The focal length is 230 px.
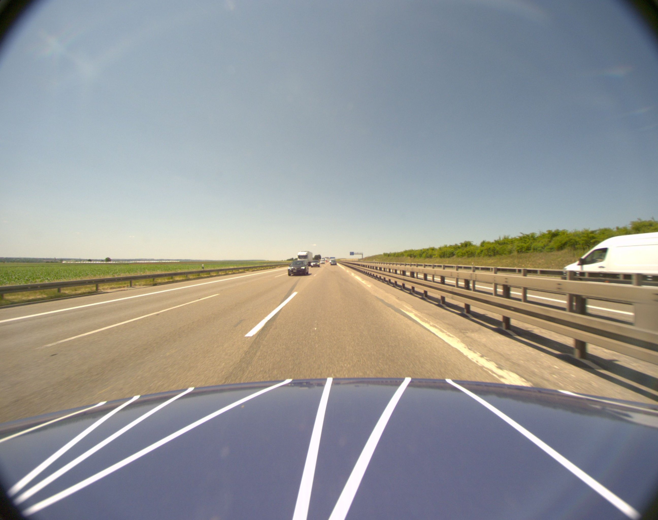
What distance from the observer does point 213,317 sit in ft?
23.5

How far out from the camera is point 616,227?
28.3 meters

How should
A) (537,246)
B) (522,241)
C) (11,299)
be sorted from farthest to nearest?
(522,241)
(537,246)
(11,299)

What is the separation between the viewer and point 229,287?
603 inches

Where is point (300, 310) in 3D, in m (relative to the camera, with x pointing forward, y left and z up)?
(7.85, 1.00, -1.61)

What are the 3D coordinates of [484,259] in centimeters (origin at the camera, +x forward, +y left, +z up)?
(4496, -2995, 59)

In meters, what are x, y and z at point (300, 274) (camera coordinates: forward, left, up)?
(25.71, 3.36, -1.37)

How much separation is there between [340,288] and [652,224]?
35431 millimetres

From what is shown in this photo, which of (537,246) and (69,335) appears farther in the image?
(537,246)

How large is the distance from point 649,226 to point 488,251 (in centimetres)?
2120

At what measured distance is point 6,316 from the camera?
8082 millimetres

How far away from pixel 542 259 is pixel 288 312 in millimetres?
39884

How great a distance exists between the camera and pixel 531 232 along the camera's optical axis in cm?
3872

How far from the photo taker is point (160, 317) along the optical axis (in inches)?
288

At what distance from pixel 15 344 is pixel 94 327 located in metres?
1.31

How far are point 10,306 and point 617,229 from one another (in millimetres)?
51968

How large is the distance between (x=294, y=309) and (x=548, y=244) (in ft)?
143

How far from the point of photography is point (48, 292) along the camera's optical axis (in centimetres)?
1112

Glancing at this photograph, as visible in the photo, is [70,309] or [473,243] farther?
[473,243]

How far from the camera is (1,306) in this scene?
9126 mm

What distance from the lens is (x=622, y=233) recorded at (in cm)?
2585

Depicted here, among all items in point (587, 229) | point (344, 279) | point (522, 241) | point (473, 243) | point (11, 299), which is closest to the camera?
point (11, 299)

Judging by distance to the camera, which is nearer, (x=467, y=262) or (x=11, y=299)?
(x=11, y=299)
